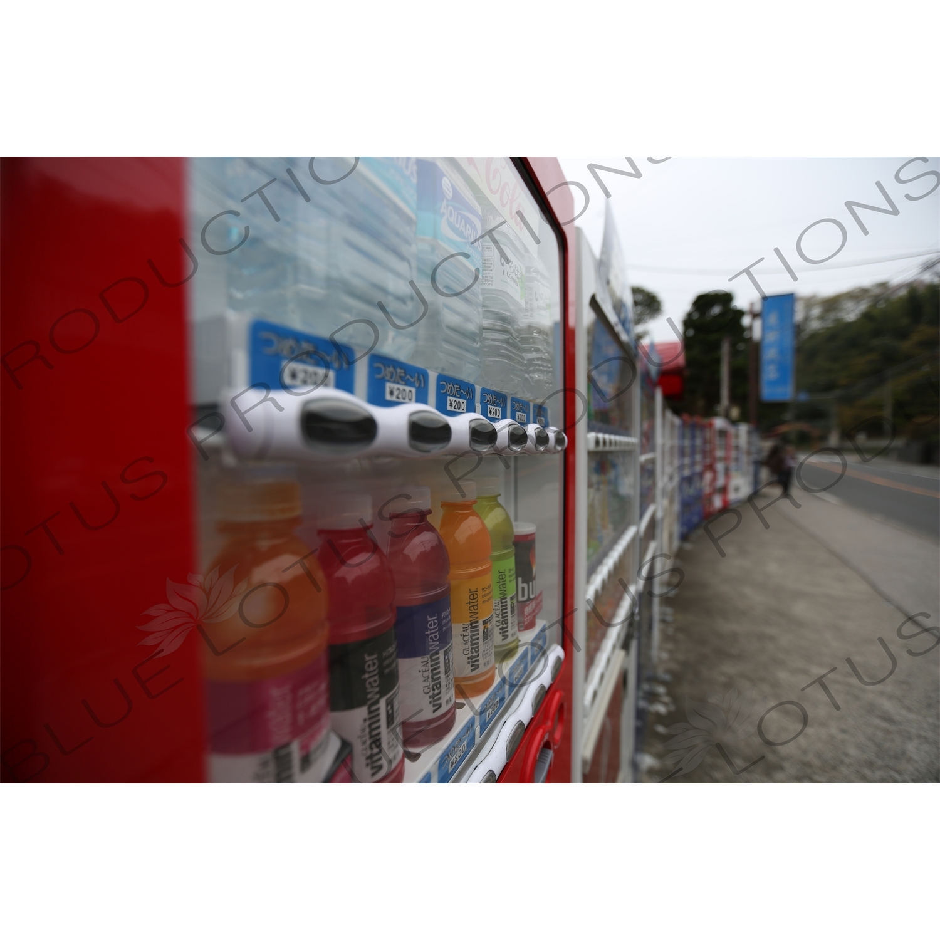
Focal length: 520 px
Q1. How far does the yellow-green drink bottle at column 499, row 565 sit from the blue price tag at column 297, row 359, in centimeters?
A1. 32.2 centimeters.

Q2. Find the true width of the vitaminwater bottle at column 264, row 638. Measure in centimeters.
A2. 6.2 centimeters.

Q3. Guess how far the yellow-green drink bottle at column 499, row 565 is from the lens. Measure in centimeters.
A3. 50.9 centimeters.

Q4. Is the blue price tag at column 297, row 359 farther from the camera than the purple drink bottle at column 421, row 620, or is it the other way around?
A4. The purple drink bottle.

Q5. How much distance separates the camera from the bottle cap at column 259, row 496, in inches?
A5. 10.7 inches.

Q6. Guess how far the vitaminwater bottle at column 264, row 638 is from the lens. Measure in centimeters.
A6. 26.7 centimeters.

